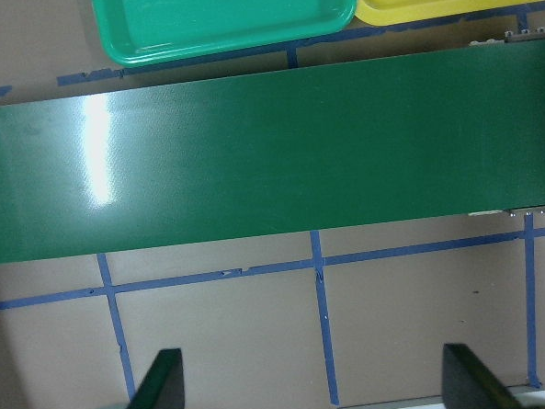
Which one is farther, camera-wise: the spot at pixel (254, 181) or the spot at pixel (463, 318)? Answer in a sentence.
The spot at pixel (463, 318) sits farther back.
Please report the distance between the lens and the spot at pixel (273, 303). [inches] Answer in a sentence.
It's 19.6 in away.
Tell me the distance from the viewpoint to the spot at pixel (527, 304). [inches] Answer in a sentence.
Its depth is about 19.1 in.
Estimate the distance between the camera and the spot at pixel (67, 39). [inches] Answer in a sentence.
Its depth is about 17.6 in.
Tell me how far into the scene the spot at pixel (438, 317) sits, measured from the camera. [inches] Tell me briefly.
Close to 19.4 in.
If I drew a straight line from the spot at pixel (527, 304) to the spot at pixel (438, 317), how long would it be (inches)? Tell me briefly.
Roughly 4.0 in.
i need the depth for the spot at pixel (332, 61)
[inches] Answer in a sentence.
It's about 17.3 in away.
